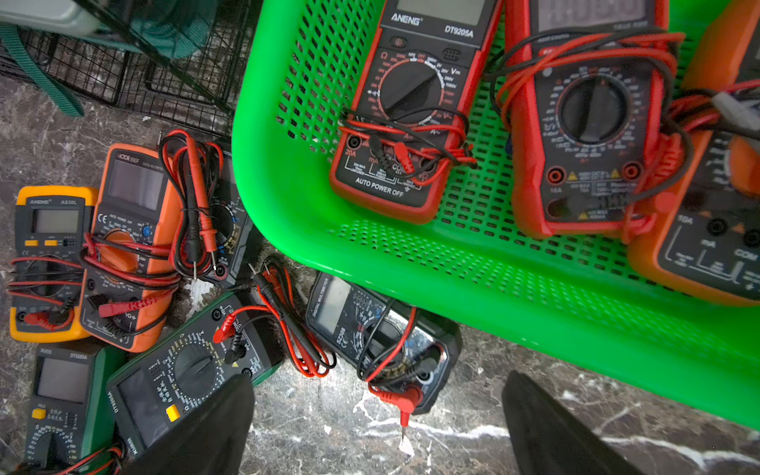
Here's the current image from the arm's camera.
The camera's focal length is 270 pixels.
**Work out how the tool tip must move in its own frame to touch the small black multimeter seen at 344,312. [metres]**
left 0.026 metres, down 0.051 metres, forward 0.096 metres

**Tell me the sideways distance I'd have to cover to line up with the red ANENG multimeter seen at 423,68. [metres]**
right 0.032 metres

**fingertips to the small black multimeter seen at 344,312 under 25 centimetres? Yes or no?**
yes

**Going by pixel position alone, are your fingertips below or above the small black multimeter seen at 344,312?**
below

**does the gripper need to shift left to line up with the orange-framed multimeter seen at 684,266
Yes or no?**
no

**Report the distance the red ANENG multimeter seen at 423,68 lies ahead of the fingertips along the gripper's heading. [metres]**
approximately 0.161 metres

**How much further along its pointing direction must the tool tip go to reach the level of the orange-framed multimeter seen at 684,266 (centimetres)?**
approximately 7.8 centimetres

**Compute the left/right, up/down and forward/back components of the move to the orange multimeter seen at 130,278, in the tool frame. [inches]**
left 8.2 inches, down 1.6 inches, forward 4.8 inches

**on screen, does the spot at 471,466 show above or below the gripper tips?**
below

